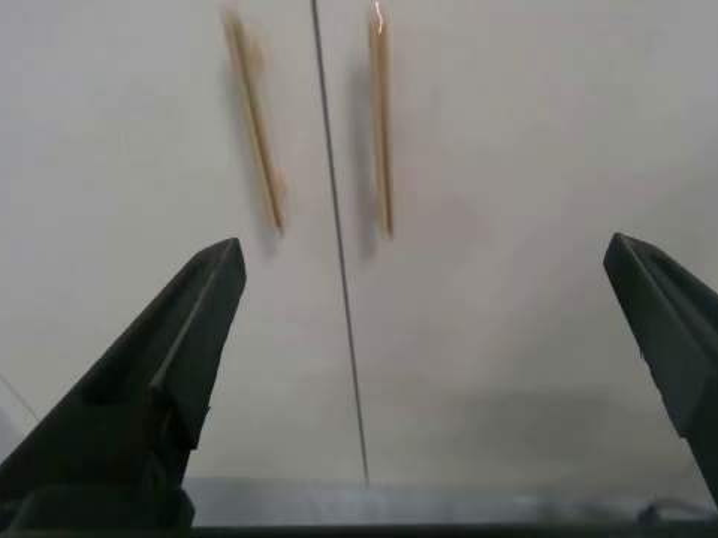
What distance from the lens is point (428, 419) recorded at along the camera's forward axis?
22.12 inches

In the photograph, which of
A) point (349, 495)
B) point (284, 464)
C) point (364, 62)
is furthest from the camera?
point (349, 495)

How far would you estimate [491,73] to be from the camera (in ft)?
0.983

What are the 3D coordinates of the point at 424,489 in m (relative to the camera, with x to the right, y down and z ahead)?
(0.103, 0.348, 0.756)

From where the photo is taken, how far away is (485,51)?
29.1cm

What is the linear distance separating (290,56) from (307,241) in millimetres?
145

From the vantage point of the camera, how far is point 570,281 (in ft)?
1.328

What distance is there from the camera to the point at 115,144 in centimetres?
35.3

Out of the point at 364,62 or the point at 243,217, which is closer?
the point at 364,62

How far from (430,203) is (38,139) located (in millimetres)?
282

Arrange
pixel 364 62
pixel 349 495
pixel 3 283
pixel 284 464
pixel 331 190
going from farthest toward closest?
pixel 349 495
pixel 284 464
pixel 3 283
pixel 331 190
pixel 364 62

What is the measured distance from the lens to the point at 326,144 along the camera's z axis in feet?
1.120

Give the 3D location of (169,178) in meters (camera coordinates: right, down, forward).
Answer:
(-0.139, -0.067, 0.370)

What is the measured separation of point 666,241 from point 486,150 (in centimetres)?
17.0

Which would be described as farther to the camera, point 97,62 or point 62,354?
point 62,354

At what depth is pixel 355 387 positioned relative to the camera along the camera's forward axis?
532 millimetres

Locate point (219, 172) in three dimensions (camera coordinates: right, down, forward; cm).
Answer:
(-10.1, -7.0, 36.3)

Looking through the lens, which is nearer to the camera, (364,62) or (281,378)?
(364,62)

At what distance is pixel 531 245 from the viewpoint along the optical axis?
38.4 cm

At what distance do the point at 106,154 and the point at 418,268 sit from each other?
0.249 metres

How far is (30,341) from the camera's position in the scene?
504 mm

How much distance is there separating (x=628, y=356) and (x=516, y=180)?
24.3 cm

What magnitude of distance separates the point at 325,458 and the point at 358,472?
0.190 feet
